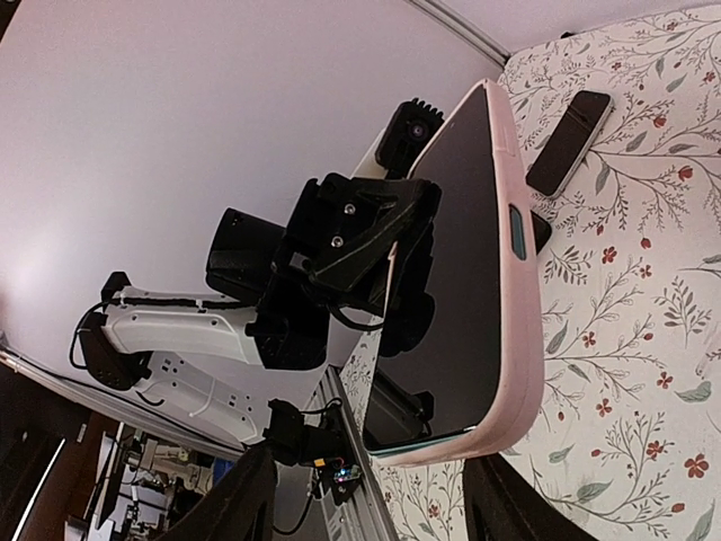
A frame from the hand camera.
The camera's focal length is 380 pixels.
Prompt: Which is nearer to us in this shot, pixel (554, 219) or pixel (268, 141)?
Response: pixel (554, 219)

Prompt: Taking 30 centimetres as the threshold, is pixel (73, 397) beyond it from the camera? True or false?
Response: true

Prompt: How far into the scene is pixel (210, 210), counting from the camera in centimetres? Number only.
Response: 63.8

Prompt: Let me know the depth of pixel (444, 54). (Unit: centimetres) Number only.
Response: 65.7

Prompt: What's the depth of pixel (584, 445) in this frame in centimetres? Number only.
Response: 24.5

